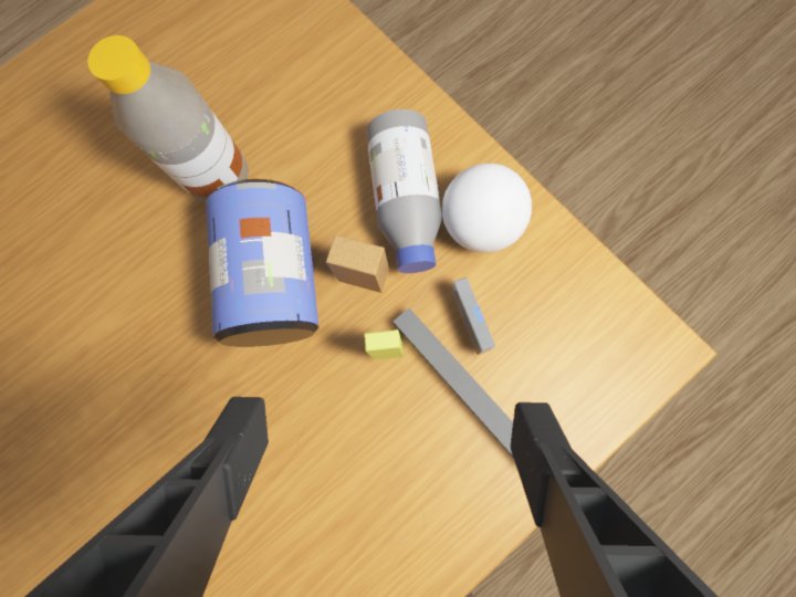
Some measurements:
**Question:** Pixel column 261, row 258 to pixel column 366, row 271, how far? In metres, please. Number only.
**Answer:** 0.07

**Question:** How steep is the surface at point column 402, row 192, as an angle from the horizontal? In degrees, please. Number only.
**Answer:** 7

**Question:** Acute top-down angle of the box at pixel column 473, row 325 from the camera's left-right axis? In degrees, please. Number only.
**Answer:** 70

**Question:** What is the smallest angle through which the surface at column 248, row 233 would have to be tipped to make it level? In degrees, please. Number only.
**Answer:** 5

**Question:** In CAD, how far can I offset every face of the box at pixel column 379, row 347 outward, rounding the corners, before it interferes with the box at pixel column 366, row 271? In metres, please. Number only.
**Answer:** 0.04

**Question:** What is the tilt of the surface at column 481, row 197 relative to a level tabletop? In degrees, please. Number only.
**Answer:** 16

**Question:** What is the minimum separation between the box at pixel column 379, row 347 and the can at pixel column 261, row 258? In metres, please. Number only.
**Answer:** 0.04

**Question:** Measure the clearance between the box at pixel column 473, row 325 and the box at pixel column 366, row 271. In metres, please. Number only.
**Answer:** 0.05

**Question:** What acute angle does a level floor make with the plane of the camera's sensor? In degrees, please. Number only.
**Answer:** 13

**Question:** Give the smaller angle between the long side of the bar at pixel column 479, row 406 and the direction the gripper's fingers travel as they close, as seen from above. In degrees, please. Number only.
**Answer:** 48

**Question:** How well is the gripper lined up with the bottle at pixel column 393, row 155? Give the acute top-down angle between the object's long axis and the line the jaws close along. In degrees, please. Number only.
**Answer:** 81

